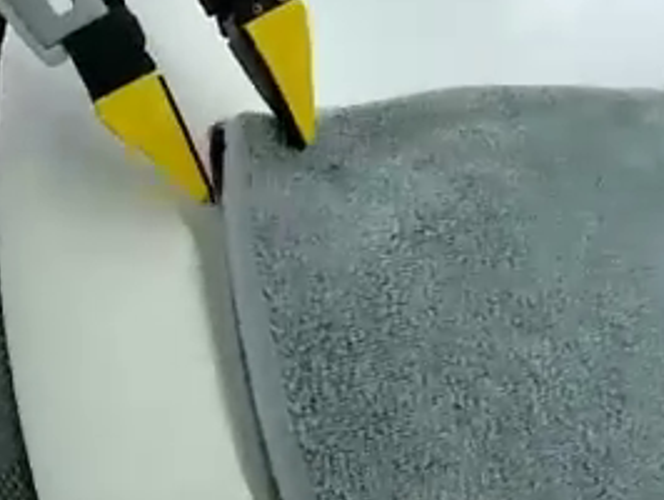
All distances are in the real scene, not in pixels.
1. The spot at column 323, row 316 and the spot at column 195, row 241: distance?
2.0 inches
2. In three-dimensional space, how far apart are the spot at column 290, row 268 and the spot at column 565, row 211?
4.0 inches
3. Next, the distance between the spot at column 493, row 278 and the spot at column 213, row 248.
3.5 inches
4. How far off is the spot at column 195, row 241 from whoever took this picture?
6.5 inches
